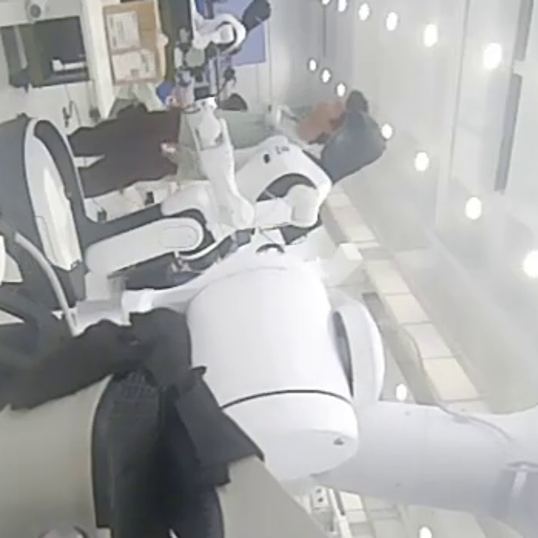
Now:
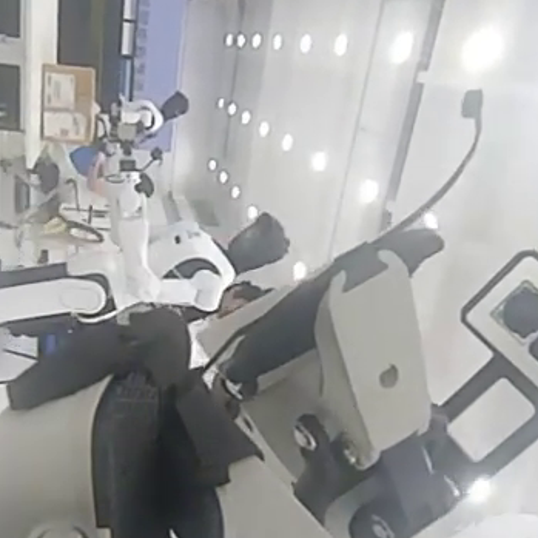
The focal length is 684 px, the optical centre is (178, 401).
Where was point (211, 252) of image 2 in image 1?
[303, 164]
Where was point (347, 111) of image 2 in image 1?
out of view
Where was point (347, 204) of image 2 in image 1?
[468, 76]
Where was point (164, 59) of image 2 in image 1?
out of view
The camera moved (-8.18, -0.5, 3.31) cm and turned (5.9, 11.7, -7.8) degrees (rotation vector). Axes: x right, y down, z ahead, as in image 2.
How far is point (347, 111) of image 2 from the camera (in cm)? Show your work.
Match in image 1: out of view, so can't triangulate
Estimated depth ≈ 651.7 cm
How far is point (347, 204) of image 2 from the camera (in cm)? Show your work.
Match in image 1: (468, 76)
Lens distortion: small
Corrected for the turn = (468, 76) rotated by (-5.9, -11.7, 7.8) degrees = (339, 205)
Shift in x = 339 - 347 = -8 px, too small to triangulate
Estimated depth ≈ 643.5 cm
